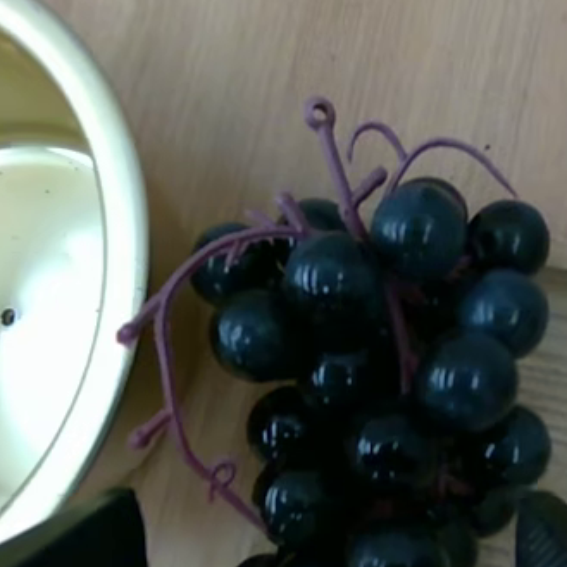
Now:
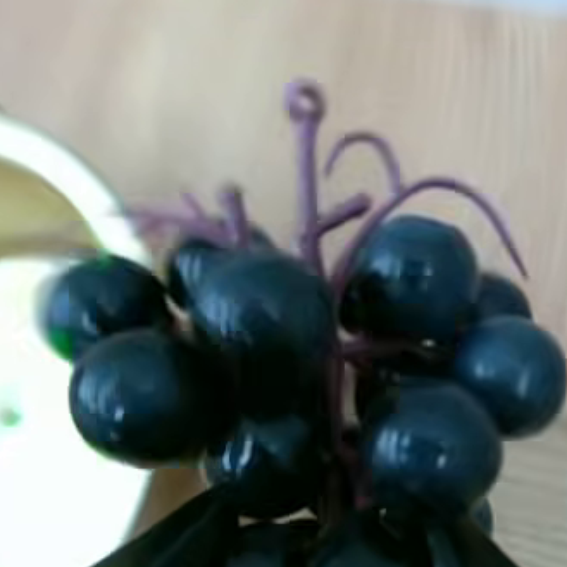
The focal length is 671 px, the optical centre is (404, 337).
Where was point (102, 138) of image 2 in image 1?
[72, 3]
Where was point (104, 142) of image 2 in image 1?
[74, 7]
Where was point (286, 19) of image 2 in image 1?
out of view
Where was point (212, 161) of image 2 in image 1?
[195, 20]
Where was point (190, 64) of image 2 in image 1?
out of view
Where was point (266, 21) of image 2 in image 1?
out of view
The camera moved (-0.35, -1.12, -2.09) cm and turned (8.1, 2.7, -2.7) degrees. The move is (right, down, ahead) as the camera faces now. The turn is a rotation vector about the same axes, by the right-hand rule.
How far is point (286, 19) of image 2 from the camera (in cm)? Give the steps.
In image 1: out of view, so can't triangulate
Depth by eye ≈ 26.8 cm
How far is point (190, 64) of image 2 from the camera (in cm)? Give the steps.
In image 1: out of view, so can't triangulate
Depth by eye ≈ 26.8 cm
